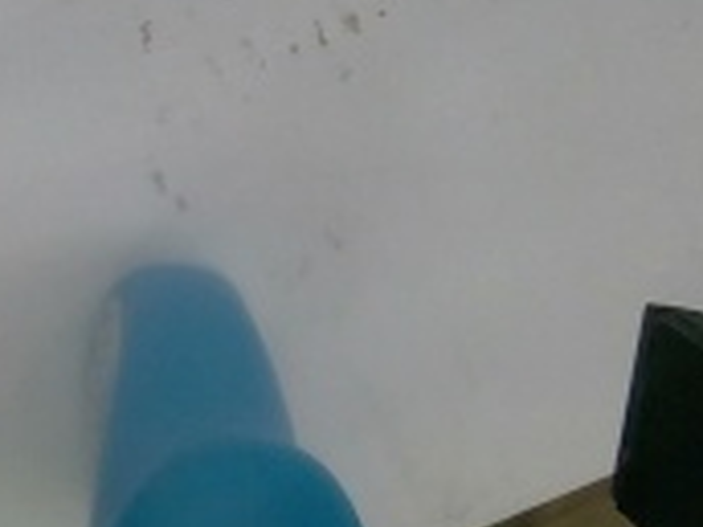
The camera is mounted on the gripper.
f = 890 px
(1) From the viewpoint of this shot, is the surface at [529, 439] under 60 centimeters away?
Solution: Yes
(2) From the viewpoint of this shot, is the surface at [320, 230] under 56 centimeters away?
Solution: Yes
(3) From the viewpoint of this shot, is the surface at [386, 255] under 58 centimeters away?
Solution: Yes
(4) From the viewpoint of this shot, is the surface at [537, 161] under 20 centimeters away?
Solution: No
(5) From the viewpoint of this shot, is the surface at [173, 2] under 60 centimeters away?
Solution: Yes
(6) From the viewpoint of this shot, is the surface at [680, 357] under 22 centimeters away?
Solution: Yes
